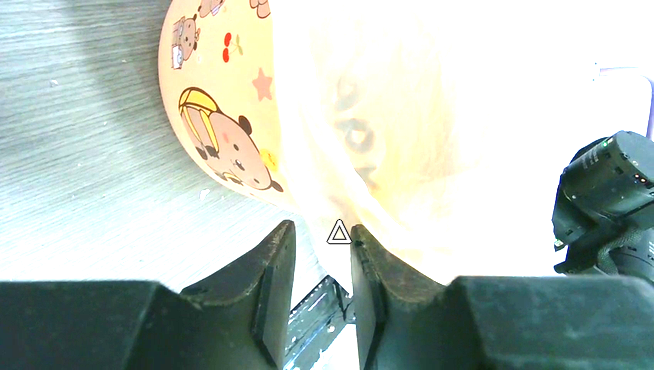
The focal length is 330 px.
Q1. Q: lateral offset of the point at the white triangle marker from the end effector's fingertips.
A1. Right: 0.008 meters

